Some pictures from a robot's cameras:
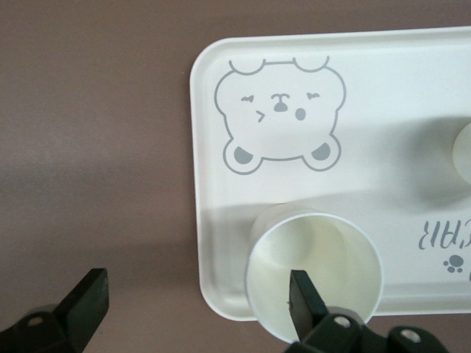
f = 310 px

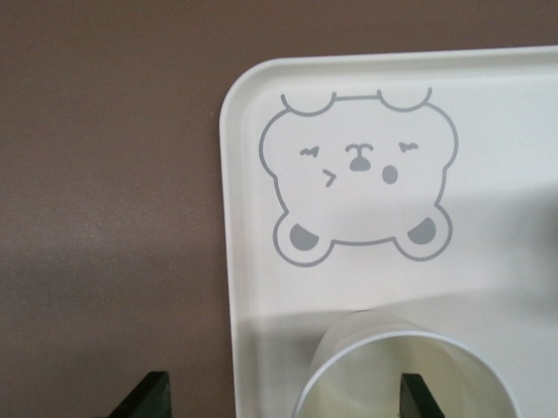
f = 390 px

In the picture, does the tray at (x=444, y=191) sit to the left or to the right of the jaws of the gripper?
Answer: right
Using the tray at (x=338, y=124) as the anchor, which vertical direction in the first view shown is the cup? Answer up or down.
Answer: down
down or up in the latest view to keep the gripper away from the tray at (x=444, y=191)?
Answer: down
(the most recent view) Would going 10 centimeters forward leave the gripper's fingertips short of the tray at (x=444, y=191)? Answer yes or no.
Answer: no
